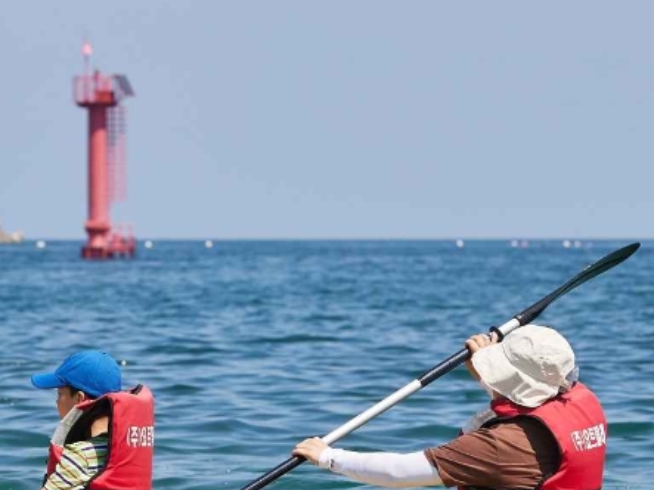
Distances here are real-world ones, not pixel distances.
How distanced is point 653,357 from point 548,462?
30.7 metres

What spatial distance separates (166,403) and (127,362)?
9.77 metres

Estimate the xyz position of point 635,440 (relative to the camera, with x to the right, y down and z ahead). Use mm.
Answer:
(2499, 1586, 28507)

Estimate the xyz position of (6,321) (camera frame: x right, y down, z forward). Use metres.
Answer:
(-5.72, 1.36, 62.46)

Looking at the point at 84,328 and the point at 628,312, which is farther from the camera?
the point at 628,312

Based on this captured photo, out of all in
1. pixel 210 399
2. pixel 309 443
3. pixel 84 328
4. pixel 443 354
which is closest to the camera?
pixel 309 443

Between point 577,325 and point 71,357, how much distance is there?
45.3 m

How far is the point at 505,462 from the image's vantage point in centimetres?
1419

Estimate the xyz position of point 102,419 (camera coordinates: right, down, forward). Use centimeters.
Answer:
(-100, 78, 1555)

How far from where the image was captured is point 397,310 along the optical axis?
7092 centimetres

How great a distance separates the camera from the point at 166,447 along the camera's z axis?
27.8m

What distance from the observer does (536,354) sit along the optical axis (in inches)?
556

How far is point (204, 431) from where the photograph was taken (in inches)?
1164

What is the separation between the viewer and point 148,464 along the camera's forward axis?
1586 cm

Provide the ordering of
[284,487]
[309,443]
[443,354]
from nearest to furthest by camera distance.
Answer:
[309,443] → [284,487] → [443,354]

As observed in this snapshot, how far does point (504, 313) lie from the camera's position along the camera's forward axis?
7069 centimetres

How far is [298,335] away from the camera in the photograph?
53.2 m

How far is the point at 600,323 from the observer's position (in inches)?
2402

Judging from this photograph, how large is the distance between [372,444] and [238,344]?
2090cm

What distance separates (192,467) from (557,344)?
1167 cm

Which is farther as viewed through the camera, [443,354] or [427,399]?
[443,354]

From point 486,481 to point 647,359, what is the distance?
30.2 meters

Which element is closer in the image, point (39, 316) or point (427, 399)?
point (427, 399)
